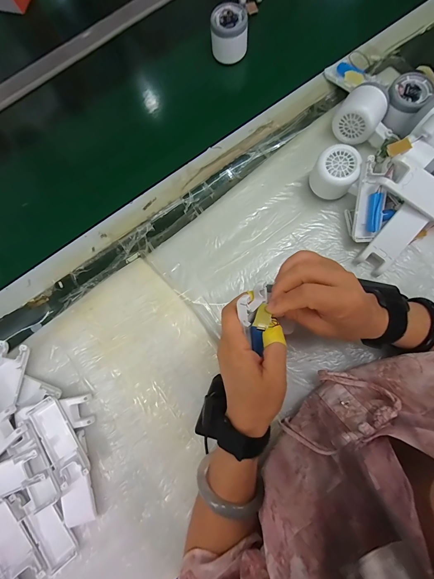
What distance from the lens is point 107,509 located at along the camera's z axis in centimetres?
33.1

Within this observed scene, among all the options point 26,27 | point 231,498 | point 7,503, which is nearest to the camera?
point 231,498

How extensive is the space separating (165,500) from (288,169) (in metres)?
0.482

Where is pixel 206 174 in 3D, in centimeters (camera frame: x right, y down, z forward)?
(-1.6, -17.9, 41.6)

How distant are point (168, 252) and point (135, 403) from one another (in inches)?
8.32

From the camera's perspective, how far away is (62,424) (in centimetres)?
34.0

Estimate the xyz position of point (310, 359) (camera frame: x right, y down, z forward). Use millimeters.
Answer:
(124, 93, 355)

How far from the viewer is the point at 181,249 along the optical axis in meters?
0.394

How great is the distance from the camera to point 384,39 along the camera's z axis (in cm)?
42.8

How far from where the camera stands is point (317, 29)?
1.383 metres

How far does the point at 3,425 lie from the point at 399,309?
48.9 centimetres

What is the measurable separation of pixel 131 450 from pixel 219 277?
9.96 inches

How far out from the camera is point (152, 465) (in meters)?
0.335

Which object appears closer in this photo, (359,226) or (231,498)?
(231,498)

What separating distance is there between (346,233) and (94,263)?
37.6 centimetres

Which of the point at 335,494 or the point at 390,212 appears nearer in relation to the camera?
the point at 335,494

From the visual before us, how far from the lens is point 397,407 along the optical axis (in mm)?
245

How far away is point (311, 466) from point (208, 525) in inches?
4.92

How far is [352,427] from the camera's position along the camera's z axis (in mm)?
258

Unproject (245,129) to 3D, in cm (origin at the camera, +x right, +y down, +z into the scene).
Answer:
(4.6, -25.5, 42.5)

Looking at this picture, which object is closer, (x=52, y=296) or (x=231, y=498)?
(x=231, y=498)

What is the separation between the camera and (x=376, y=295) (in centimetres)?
29.5

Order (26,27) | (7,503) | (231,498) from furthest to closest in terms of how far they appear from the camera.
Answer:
1. (26,27)
2. (7,503)
3. (231,498)
